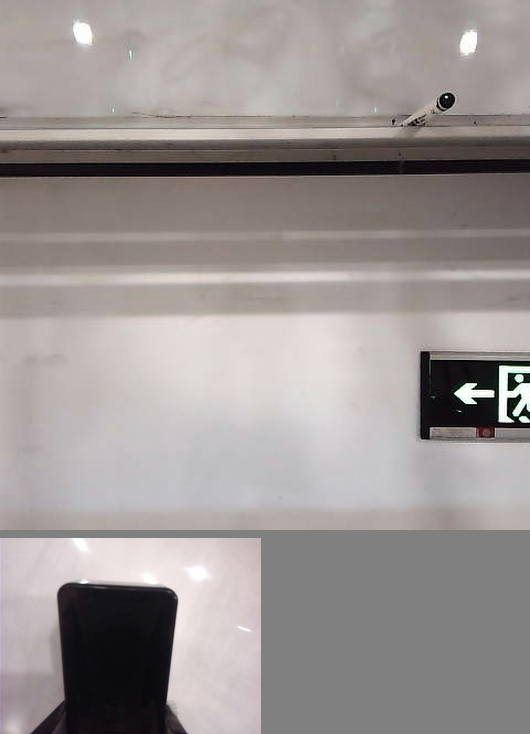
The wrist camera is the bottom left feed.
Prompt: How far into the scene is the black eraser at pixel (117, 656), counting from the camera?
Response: 8.8 cm

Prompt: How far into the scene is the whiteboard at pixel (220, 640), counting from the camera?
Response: 18.5 cm

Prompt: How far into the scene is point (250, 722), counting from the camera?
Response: 21.1 cm

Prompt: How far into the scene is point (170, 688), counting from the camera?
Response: 17.5 cm

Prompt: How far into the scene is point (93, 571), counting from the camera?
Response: 14.2 cm

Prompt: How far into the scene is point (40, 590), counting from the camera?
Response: 13.3 cm

